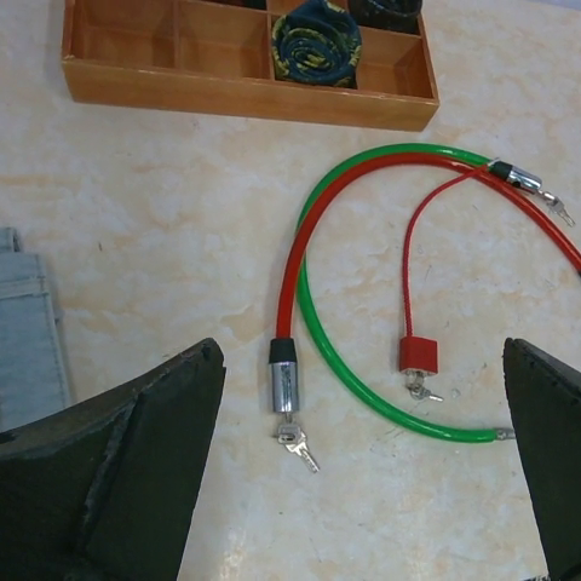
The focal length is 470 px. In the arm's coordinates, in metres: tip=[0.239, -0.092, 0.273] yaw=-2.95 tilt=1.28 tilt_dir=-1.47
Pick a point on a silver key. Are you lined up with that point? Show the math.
Silver key: at (292, 436)
Going straight down, the gripper lands at: (277, 433)
Gap right in the image ≈ 0.012 m
Gap up in the image ≈ -0.002 m
Image right, in the arm's axes = (cos(yaw), sin(yaw)) = (cos(-2.95), sin(-2.95)) = (-0.982, -0.190)
Image up, in the arm's axes = (-sin(yaw), cos(yaw)) = (0.190, -0.982)
Move = gap right × image right + gap up × image up = 0.012 × (-0.982, -0.190) + (-0.002) × (0.190, -0.982) = (-0.012, 0.000) m
New position = tip + move = (0.239, -0.092) + (-0.012, 0.000) = (0.227, -0.092) m
Distance to move = √((-0.012)² + 0.000²) = 0.012 m
Lined up (within 0.02 m)? 0.012 < 0.02, so yes
